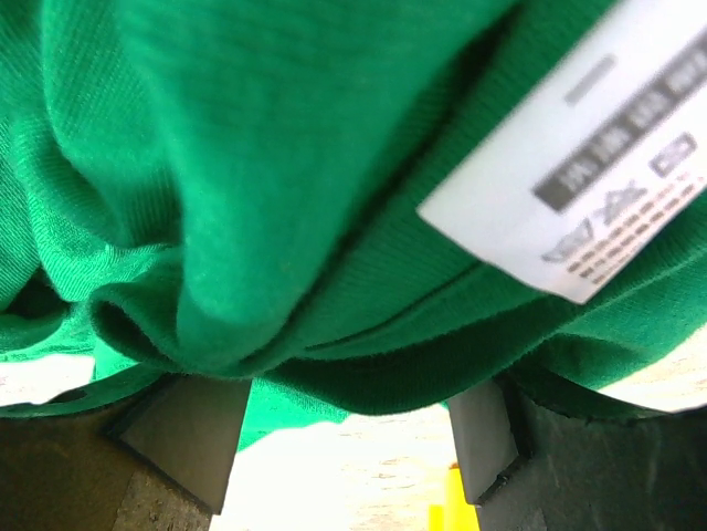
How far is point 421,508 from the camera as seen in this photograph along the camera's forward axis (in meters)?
0.298

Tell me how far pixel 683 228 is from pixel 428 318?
4.1cm

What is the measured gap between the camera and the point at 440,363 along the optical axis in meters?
0.086

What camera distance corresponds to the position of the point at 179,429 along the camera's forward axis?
0.287ft

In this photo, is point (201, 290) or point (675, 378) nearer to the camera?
point (201, 290)

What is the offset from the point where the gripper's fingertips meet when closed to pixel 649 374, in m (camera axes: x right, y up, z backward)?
(0.112, -0.023, -0.010)

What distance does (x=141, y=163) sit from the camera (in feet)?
0.230

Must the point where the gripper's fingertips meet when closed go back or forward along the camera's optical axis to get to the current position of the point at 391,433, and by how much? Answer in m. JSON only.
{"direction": "forward", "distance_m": 0.070}

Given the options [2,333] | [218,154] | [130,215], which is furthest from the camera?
[2,333]

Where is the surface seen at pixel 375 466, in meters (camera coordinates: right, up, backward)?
(0.007, -0.119, -0.254)

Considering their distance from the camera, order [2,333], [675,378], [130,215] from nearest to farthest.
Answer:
[130,215], [2,333], [675,378]

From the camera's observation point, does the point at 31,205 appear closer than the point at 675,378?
Yes

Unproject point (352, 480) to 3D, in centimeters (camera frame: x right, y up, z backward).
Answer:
(-0.6, -13.8, -27.5)

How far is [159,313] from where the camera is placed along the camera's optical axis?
0.074 metres

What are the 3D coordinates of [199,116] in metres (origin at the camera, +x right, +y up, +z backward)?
(-0.019, 0.017, -0.049)

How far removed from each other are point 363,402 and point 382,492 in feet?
0.765

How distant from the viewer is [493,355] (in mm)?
81

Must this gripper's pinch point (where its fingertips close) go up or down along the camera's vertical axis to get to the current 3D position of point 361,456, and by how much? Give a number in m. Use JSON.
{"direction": "down", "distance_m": 0.091}

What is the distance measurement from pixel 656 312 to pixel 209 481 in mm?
107

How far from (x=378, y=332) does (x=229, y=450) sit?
72mm

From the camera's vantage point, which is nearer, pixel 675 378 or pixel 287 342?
pixel 287 342

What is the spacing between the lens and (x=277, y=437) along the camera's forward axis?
241mm

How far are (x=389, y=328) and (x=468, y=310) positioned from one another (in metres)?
0.013

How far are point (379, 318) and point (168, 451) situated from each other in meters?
0.050

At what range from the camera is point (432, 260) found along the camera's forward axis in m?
0.064

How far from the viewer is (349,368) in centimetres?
9.0

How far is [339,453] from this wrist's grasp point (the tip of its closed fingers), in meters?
0.133
